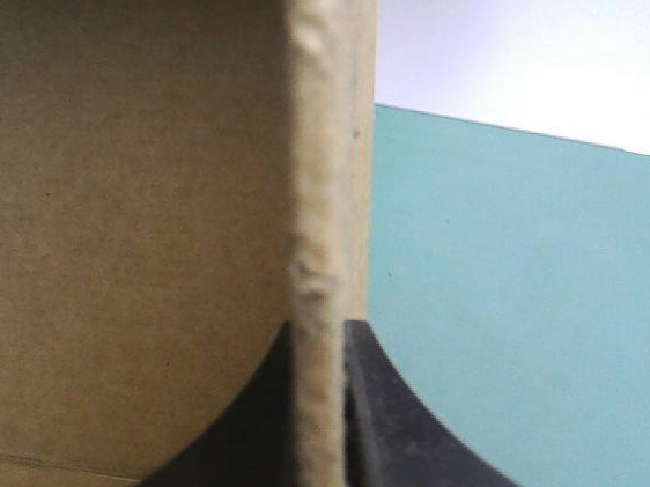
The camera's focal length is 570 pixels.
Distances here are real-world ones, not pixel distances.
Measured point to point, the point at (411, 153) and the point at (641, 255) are 0.25 m apart.
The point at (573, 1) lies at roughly 0.63 m from the camera.
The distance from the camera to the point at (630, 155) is 0.62 m.
